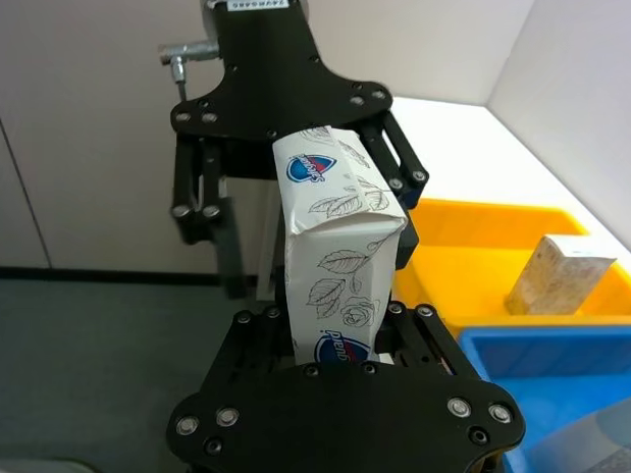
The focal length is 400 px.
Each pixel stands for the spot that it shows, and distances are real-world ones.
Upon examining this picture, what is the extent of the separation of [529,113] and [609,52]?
0.624ft

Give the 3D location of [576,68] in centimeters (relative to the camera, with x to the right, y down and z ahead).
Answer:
(45.4, -29.2, 68.7)

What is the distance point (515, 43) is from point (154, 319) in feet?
3.853

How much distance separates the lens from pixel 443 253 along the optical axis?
554 millimetres

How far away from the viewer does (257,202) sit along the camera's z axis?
3.601 ft

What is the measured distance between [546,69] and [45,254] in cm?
135.1

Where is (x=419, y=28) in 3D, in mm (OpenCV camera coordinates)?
(219, -439, 835)

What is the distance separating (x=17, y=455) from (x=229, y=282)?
107.3cm

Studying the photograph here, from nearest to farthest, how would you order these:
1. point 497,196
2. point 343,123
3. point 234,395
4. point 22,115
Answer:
point 234,395 < point 343,123 < point 497,196 < point 22,115

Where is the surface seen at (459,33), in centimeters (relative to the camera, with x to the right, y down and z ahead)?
(30.8, -43.7, 85.0)

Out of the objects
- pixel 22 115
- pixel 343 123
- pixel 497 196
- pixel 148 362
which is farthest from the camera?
pixel 148 362

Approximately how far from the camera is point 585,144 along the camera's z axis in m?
0.665

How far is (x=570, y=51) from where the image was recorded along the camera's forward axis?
2.316 ft

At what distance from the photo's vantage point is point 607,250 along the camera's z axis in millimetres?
409

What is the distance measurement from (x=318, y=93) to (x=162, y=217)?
103.2 centimetres

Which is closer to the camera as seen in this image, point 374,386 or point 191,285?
point 374,386

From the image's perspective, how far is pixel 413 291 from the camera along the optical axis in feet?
1.377

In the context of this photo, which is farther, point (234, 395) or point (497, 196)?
point (497, 196)

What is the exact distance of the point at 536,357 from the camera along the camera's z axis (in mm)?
383

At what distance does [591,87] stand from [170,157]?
87.8 centimetres

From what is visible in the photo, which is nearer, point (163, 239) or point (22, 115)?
point (22, 115)

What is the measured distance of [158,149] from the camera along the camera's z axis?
962 mm

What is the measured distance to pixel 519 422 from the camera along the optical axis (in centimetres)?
10.5
